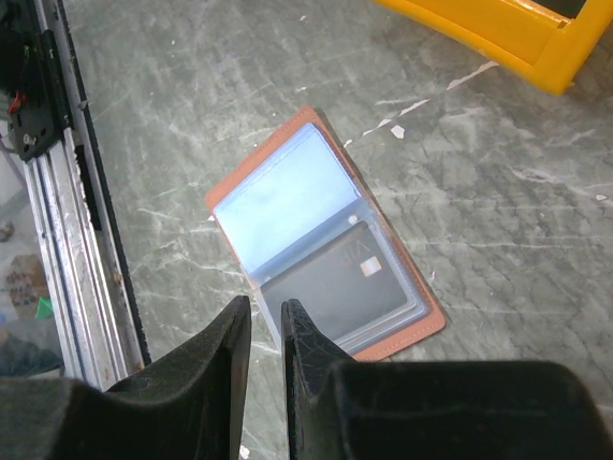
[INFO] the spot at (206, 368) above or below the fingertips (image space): Below
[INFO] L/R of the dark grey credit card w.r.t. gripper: Right
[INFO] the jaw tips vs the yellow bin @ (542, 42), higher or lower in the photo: Lower
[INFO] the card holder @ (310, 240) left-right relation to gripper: Right
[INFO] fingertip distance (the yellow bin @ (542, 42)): 0.153 m
